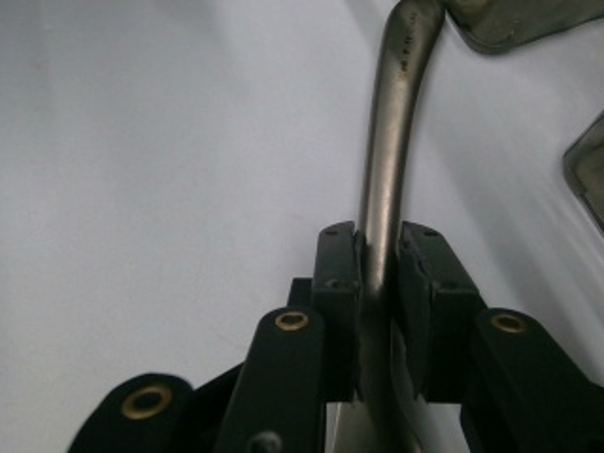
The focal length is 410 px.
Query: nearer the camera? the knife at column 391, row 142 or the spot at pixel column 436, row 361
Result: Looks like the spot at pixel column 436, row 361.
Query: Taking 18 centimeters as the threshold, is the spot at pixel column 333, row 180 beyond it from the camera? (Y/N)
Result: N.
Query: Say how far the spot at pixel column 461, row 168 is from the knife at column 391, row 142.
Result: I'd say 2.4 centimeters.
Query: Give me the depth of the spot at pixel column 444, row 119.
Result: Maybe 12.5 centimeters.
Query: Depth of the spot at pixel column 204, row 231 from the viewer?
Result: Its depth is about 11.9 centimeters.
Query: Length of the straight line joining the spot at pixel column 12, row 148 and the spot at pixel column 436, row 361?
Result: My estimate is 14.1 centimeters.
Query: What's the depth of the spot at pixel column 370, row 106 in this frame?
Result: Maybe 12.4 centimeters.
